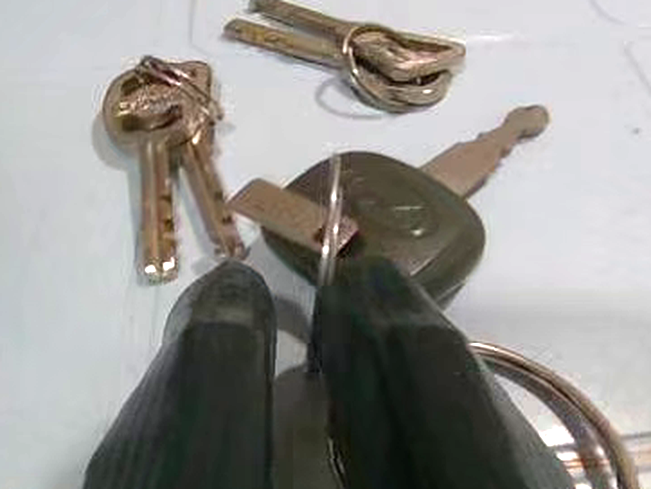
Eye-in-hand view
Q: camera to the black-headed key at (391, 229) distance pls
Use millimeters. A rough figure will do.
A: Depth: 125mm.
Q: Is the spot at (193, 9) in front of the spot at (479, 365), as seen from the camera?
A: no
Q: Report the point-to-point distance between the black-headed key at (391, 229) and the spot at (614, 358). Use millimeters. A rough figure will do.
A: The distance is about 39mm.
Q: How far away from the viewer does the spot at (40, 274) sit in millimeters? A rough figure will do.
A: Roughly 117mm.
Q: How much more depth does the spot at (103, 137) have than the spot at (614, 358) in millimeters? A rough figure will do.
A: Roughly 29mm farther from the camera.
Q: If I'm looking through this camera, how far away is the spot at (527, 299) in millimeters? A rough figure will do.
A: 120mm.
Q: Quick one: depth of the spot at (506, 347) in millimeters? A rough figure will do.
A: I'd say 112mm.
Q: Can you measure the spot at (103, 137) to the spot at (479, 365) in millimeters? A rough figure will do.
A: The distance is about 94mm.
